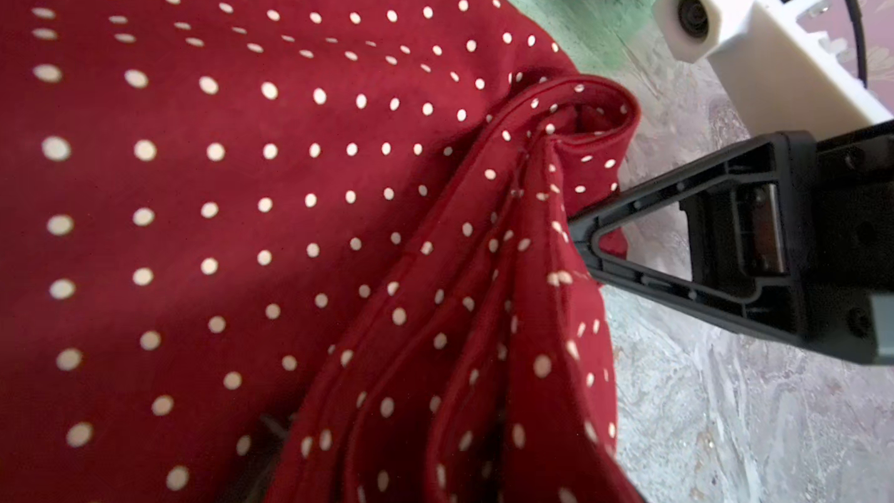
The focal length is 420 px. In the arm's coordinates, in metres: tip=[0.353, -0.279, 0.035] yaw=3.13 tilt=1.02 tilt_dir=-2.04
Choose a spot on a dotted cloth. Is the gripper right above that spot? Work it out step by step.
Dotted cloth: at (220, 154)
Spot straight below the gripper: (372, 429)
Gap right in the picture: about -0.052 m
Gap up in the picture: about 0.058 m
Picture right, in the arm's axes = (cos(yaw), sin(yaw)) = (cos(3.13), sin(3.13)) = (-1.000, 0.012)
Picture up, in the arm's axes = (-sin(yaw), cos(yaw)) = (-0.012, -1.000)
Move = gap right * picture right + gap up * picture up = -0.052 * (-1.000, 0.012) + 0.058 * (-0.012, -1.000) = (0.051, -0.059) m
Target = tip + move = (0.353, -0.279) + (0.051, -0.059) = (0.404, -0.338) m
Distance to move = sqrt(0.051^2 + (-0.059)^2) = 0.078 m
Lined up (within 0.02 m)? 0.078 >= 0.02, so no
